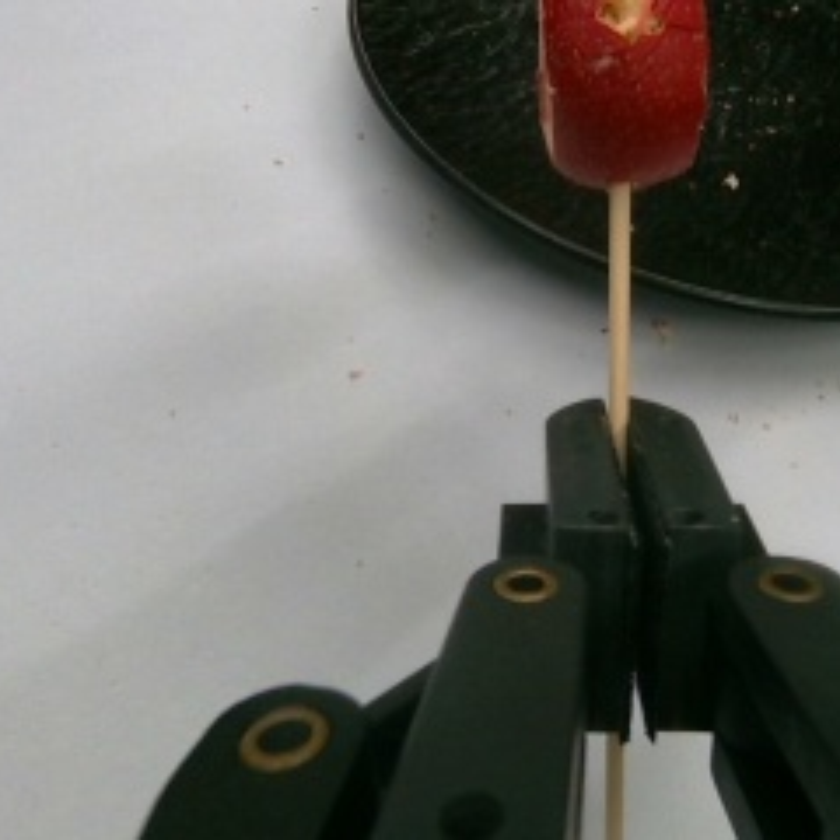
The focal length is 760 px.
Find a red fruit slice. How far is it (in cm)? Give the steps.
Location: (624, 47)
Endpoints: (540, 94), (705, 94)
Size in the image = 705 − 540 = 165 px
True size ≈ 1.9 cm
Depth = focal length × true size ÷ size in the image = 760 × 1.9 ÷ 165 = 8.8 cm
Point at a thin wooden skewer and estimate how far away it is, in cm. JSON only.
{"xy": [621, 194], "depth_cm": 9.2}
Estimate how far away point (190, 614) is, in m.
0.134
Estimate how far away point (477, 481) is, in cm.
15.4
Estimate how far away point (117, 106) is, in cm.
19.8
